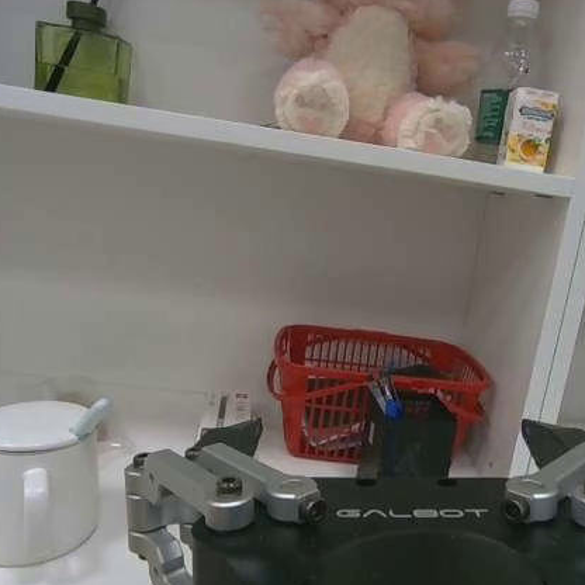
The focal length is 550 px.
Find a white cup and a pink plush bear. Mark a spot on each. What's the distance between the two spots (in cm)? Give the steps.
White cup: pixel (30, 504), depth: about 36.8 cm
Pink plush bear: pixel (374, 71), depth: about 57.0 cm
Gap across the image: about 44.5 cm
Depth gap = 57.0 - 36.8 = 20.2 cm
Total distance = sqrt(gap across the image^2 + depth gap^2) = sqrt(44.5^2 + 20.2^2) = 48.9 cm
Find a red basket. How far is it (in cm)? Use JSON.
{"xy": [326, 383], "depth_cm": 59.1}
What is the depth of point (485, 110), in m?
0.593
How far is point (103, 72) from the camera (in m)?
0.626
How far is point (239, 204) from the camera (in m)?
0.711
